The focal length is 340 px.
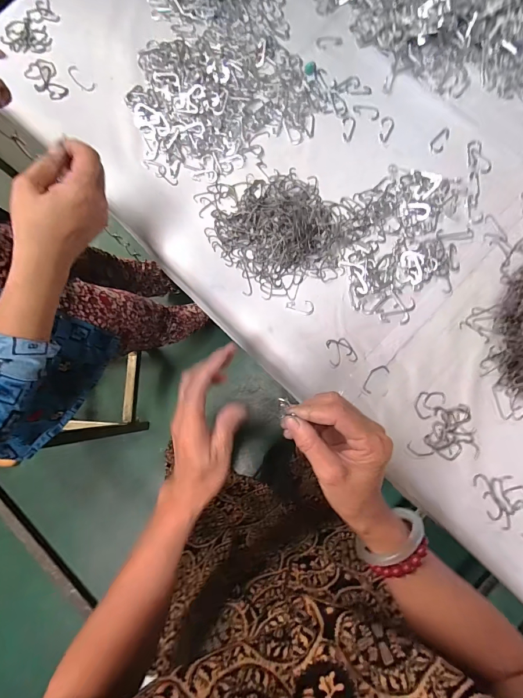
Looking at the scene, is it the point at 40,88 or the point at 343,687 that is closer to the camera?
the point at 343,687

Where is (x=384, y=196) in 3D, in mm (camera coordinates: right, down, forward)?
(163, -200, 447)

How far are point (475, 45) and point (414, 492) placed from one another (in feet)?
1.91

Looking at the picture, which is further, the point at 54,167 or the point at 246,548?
the point at 246,548

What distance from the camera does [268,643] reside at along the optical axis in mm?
266

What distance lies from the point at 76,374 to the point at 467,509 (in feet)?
2.04

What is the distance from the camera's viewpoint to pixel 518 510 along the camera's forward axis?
0.40 metres

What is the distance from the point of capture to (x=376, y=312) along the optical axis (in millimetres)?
436

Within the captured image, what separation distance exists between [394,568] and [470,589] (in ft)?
0.29

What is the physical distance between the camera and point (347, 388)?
0.42 metres

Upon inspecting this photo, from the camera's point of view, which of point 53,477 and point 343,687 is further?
point 53,477

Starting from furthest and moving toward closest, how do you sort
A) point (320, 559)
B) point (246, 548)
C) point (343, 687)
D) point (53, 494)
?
point (53, 494), point (246, 548), point (320, 559), point (343, 687)

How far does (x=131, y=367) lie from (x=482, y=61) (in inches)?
42.34

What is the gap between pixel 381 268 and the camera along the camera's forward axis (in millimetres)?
437

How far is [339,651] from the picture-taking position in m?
0.26

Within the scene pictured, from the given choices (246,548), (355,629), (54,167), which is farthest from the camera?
(246,548)

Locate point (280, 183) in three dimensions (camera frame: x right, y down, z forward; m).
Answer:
(0.026, -0.223, 0.458)

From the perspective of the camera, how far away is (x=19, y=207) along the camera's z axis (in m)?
0.29

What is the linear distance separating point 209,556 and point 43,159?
1.627 feet

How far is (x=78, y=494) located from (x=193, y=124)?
3.806 feet

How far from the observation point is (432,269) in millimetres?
429

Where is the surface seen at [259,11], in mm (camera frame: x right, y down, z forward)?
(-3, -478, 482)

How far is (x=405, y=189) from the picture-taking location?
17.49 inches
